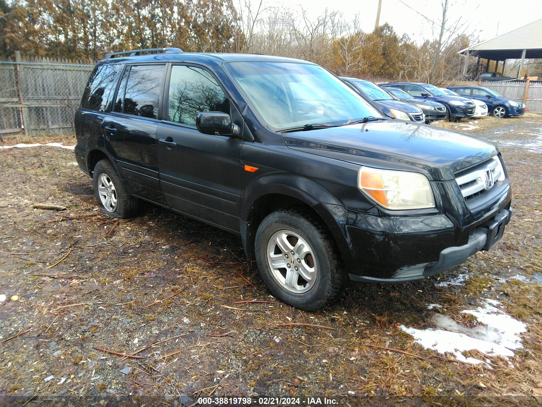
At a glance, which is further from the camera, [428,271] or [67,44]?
[67,44]

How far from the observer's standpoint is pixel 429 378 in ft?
7.97

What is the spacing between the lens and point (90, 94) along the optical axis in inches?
206

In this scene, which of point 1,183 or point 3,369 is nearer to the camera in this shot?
point 3,369

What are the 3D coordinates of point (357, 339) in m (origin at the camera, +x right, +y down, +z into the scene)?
(0.59, 0.92, 2.80)

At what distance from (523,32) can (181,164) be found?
36663 millimetres

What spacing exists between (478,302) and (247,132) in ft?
7.40

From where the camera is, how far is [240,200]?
11.1 ft

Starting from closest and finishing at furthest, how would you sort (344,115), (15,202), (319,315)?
(319,315), (344,115), (15,202)

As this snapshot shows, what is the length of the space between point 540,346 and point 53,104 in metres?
12.3

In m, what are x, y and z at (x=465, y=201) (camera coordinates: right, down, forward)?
(1.30, -0.01, 2.76)

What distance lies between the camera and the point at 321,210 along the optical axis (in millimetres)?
2771

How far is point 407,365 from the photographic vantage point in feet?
8.29

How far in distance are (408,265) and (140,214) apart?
3639 mm

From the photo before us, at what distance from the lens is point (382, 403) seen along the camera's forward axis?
88.8 inches

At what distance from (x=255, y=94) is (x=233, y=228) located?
3.77ft

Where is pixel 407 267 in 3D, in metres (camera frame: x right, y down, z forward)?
(0.88, 0.41, 2.65)

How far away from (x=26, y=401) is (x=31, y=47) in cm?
1866

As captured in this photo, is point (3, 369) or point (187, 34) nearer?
point (3, 369)

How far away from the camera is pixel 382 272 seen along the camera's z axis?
2.68m

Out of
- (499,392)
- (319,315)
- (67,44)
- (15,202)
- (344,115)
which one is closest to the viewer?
(499,392)

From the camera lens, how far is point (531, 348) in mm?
2668

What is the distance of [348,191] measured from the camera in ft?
8.77
